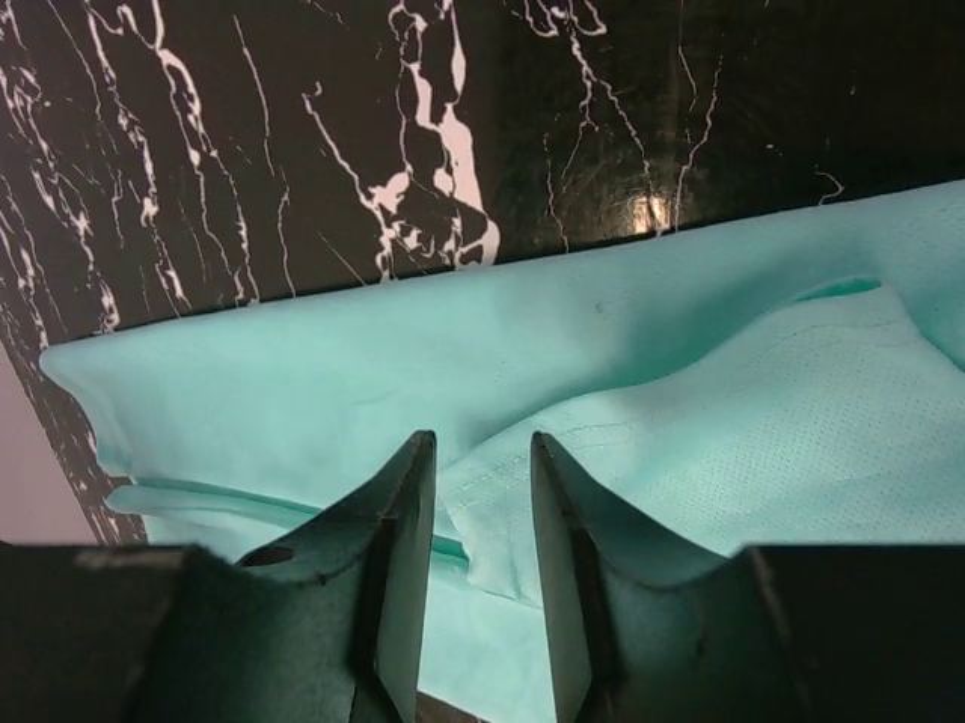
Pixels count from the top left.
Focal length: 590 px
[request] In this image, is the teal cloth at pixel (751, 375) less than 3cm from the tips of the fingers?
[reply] No.
